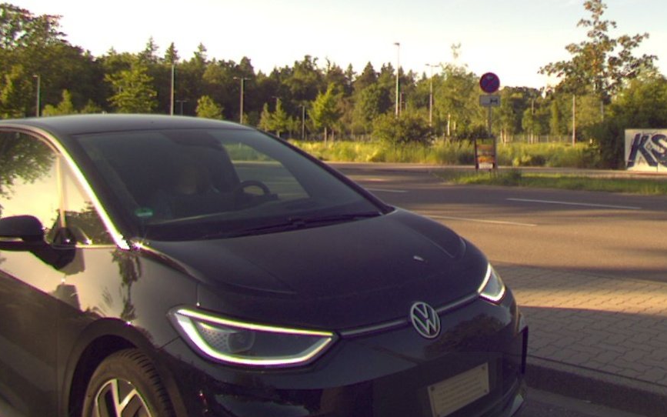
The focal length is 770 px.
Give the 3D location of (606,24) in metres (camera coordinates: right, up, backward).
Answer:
(10.31, 6.73, -27.56)

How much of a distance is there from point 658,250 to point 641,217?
3.87 metres

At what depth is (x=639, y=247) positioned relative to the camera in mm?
9048

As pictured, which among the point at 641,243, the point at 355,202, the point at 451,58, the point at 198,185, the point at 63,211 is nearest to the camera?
the point at 355,202

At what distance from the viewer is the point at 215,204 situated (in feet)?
16.5

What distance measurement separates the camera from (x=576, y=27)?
91.4 feet

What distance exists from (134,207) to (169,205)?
0.37 meters

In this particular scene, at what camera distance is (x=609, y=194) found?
57.9 ft

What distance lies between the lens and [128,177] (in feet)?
15.9

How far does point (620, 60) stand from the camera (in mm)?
26606

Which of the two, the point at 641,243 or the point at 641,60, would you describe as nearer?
the point at 641,243

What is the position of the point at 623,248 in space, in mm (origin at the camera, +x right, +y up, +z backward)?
(3445, -468, -8914)

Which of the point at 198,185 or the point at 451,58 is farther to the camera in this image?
the point at 451,58

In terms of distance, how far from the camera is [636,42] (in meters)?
27.1

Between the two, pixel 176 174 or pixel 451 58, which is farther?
pixel 451 58

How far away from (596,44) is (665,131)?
16.4ft

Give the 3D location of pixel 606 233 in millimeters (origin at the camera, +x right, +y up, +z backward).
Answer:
(3789, -351, -10416)

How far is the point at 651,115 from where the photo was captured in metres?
26.1

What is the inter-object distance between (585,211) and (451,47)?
42.3m

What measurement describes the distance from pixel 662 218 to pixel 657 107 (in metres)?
15.7

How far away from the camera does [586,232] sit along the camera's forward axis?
34.5 ft

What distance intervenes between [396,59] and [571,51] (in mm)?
31068

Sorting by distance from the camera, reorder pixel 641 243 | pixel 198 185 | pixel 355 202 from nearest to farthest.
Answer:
pixel 355 202, pixel 198 185, pixel 641 243
